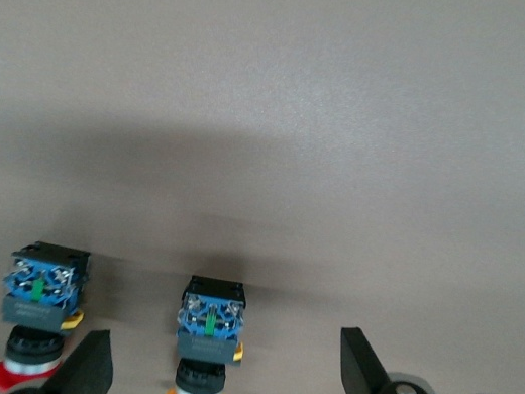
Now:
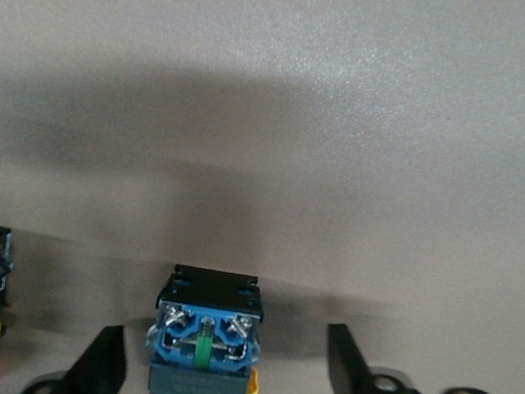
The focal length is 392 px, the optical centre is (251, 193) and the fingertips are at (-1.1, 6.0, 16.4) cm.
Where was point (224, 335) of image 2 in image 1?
[223, 314]
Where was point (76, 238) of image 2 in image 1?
[130, 259]
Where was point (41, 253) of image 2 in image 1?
[108, 268]
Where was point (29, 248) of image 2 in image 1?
[101, 265]
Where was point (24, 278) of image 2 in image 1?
[96, 284]
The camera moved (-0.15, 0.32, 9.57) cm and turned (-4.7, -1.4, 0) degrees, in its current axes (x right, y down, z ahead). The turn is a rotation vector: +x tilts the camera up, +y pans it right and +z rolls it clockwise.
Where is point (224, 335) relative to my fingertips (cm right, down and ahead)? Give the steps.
Match in image 1: (223, 314)
Lens distortion: small
With the camera's turn undone = (223, 314) rotated by (4.7, 1.4, 0) degrees = (233, 279)
Disparity in y = 279 − 335 = -56 px
Pixels from centre = 279 − 193 = 86 px
Depth = (focal length × move down − pixels from centre × move ahead) ÷ disparity = (392 × 0.32 − 86 × 9.57) ÷ (-56) = (125.44 − 823.02) ÷ (-56) = -697.58 ÷ (-56) = 12.5 cm
Right of the camera = (x − centre x) × depth ÷ focal length = (224 − 251) × 12.5 ÷ 392 = -0.9 cm
Down from the camera = (y − centre y) × depth ÷ focal length = (335 − 193) × 12.5 ÷ 392 = 4.5 cm
From the fingertips = (right, down, depth) − fingertips = (-0.9, 4.5, 12.5) − (-1.1, 6.0, 16.4) = (0.2, -1.5, -3.9) cm
Would the fingertips close on that exact spot? no
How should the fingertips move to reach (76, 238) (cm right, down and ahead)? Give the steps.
Match in image 1: (130, 259)
Lens distortion: small
With the camera's turn undone = (130, 259) rotated by (4.7, 1.4, 0) degrees = (142, 226)
Disparity in x = 142 − 76 = 66 px
Pixels from centre = 142 − 251 = -109 px
Depth = (focal length × move right − pixels from centre × move ahead) ÷ disparity = (392 × (-0.15) − (-109) × 9.57) ÷ 66 = (-58.8 − (-1043.13)) ÷ 66 = 984.33 ÷ 66 = 14.9 cm
Right of the camera = (x − centre x) × depth ÷ focal length = (76 − 251) × 14.9 ÷ 392 = -6.7 cm
Down from the camera = (y − centre y) × depth ÷ focal length = (238 − 193) × 14.9 ÷ 392 = 1.7 cm
From the fingertips = (right, down, depth) − fingertips = (-6.7, 1.7, 14.9) − (-1.1, 6.0, 16.4) = (-5.6, -4.3, -1.5) cm
Would the fingertips close on that exact spot? no
